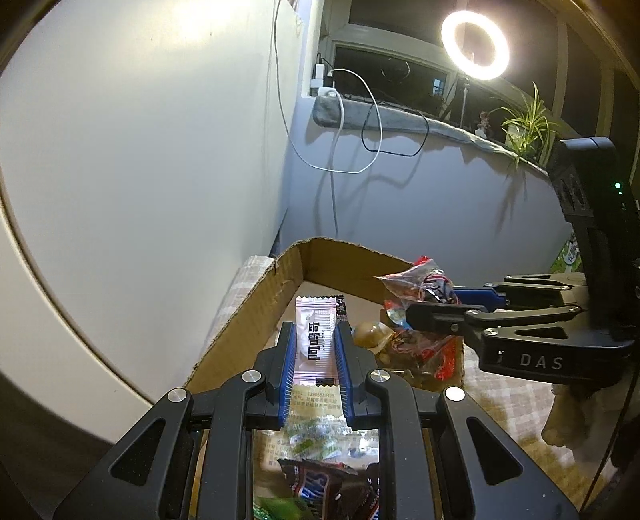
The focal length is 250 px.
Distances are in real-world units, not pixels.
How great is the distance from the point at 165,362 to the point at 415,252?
76.7 centimetres

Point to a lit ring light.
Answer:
(474, 45)

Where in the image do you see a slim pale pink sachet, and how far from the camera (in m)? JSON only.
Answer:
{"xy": [314, 341], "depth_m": 0.117}

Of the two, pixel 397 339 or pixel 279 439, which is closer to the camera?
pixel 279 439

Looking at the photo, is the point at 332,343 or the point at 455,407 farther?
the point at 332,343

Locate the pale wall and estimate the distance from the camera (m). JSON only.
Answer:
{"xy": [420, 199], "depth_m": 0.656}

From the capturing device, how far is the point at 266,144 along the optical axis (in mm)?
359

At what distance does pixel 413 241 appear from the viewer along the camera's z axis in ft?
2.439

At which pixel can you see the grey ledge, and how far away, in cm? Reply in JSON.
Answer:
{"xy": [399, 116], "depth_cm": 51.3}

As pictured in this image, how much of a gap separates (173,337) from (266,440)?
10.9cm

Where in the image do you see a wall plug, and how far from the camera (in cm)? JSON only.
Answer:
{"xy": [320, 73], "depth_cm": 59.3}

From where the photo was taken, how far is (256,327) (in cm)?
20.2

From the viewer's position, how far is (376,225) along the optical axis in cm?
72.5

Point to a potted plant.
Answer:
(525,124)

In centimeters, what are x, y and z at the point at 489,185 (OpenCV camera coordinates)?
(53.4, -24.9, 58.6)

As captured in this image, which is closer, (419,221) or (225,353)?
(225,353)

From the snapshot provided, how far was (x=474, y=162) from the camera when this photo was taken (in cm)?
55.5

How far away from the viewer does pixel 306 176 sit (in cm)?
65.6

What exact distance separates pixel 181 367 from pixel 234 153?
22.7cm

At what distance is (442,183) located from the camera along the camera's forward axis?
2.013 ft

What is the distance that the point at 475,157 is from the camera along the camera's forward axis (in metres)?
0.544

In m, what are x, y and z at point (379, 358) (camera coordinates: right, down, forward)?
(0.056, 0.080, 0.198)

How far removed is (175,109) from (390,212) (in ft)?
2.159
